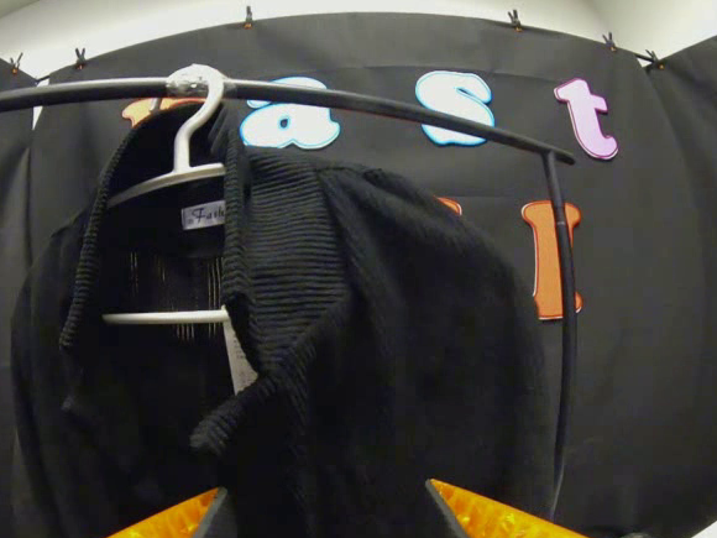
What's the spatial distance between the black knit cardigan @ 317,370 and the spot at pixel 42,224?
1153mm.
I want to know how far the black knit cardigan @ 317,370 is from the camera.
179mm.
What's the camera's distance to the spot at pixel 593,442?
859mm.
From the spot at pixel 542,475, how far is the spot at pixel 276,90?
336mm.
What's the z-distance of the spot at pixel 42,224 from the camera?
881mm.
